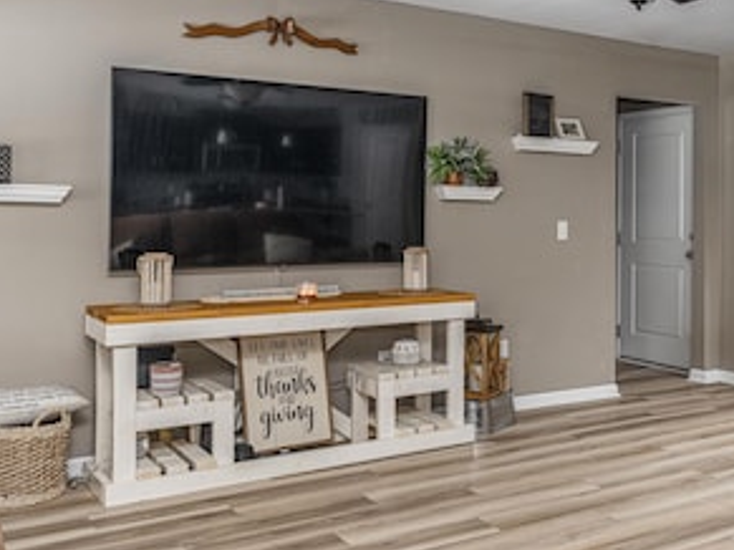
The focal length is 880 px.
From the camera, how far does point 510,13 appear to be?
203 inches

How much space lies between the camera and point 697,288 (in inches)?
249

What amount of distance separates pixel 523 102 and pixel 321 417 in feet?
7.68

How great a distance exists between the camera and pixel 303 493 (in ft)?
13.4

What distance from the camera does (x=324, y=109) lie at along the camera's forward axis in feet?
16.0

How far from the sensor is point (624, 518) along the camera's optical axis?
3.54 metres

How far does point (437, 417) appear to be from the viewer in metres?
4.85

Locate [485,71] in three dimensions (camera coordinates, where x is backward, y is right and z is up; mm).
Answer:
(-5326, 732, 1255)

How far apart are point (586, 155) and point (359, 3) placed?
1.81 m

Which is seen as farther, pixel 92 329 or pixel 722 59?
pixel 722 59

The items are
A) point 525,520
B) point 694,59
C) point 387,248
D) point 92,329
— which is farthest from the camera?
point 694,59

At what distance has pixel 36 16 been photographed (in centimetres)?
427

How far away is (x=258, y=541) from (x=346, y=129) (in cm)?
230

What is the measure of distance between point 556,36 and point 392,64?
121cm

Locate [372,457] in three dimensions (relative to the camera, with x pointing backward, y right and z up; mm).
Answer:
(-4534, 45, -905)

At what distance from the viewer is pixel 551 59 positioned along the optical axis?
18.1ft

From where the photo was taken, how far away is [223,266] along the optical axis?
15.4 feet

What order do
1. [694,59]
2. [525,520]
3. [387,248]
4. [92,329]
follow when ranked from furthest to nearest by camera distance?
[694,59] → [387,248] → [92,329] → [525,520]

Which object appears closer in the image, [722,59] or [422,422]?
[422,422]

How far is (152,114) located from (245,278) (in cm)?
95

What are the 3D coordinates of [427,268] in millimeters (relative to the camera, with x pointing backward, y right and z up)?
(-5116, 361, 40)

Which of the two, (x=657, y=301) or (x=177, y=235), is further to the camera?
(x=657, y=301)

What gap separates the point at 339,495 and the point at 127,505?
874 mm
